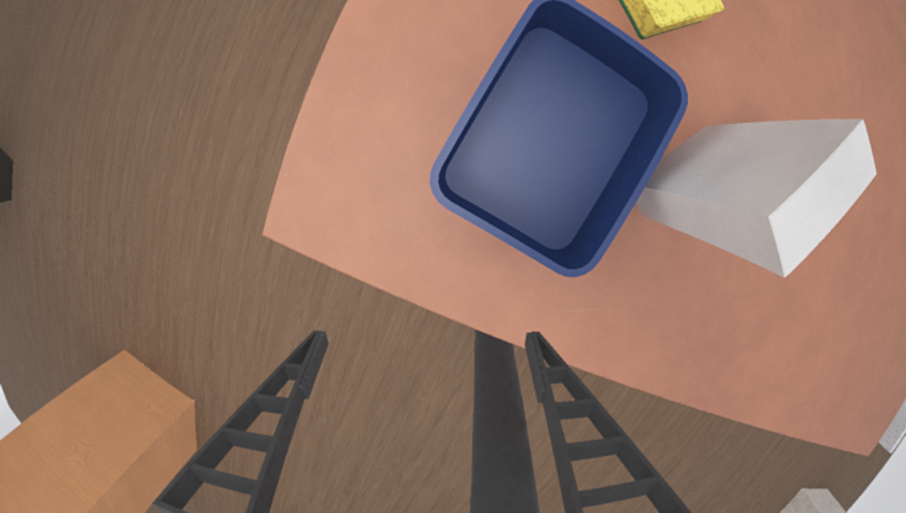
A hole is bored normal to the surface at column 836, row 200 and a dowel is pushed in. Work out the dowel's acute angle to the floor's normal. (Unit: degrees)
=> 0
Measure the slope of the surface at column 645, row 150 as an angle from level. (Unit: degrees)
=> 90
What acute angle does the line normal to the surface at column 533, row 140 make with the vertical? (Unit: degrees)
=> 0
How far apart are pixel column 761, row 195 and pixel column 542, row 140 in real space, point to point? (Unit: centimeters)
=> 15.8
